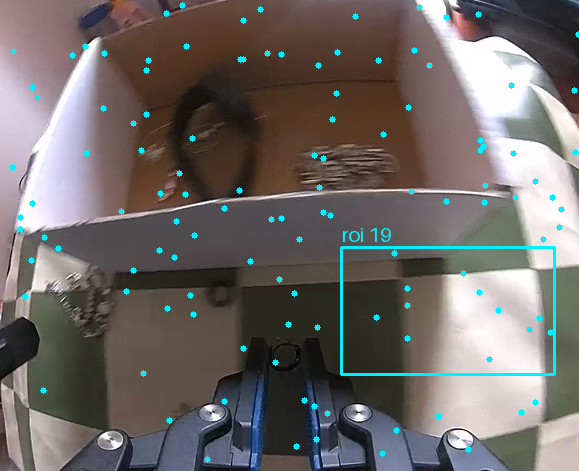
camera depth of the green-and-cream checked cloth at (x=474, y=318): 12.8cm
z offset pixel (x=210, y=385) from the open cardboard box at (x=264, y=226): 3.3cm
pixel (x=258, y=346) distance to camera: 11.2cm
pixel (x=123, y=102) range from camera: 16.9cm
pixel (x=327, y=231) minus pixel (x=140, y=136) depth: -8.1cm
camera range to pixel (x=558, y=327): 11.8cm
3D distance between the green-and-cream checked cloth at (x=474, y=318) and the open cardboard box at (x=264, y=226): 10.2cm
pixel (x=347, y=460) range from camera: 6.3cm
